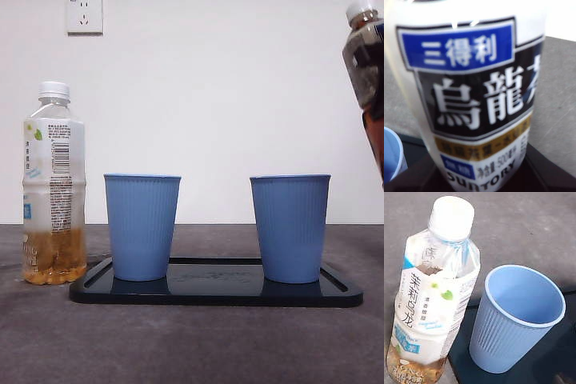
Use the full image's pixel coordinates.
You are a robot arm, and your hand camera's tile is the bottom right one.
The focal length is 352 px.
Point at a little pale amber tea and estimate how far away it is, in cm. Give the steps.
Position in the image: (431, 311)
Endpoints: (398, 286), (468, 299)
Apparent span = sqrt((468 - 398)^2 + (299 - 286)^2) = 71 px
Physical span: about 5.9 cm
Depth = focal length * physical span / apparent span = 352 * 5.9 / 71 = 29.3 cm
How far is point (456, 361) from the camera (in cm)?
40.6
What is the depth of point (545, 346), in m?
0.45
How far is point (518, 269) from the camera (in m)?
0.37
